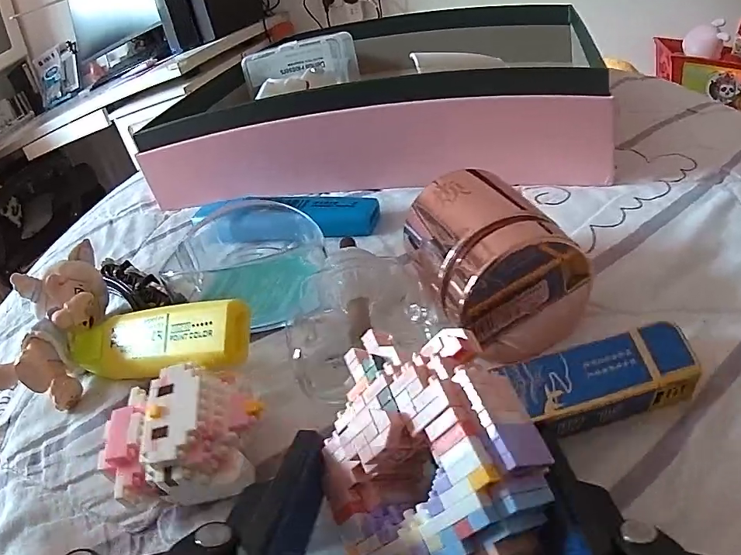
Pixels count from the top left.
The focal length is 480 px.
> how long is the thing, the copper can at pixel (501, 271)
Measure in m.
0.067
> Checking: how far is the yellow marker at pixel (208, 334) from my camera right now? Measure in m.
0.141
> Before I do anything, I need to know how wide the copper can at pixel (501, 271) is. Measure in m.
0.042
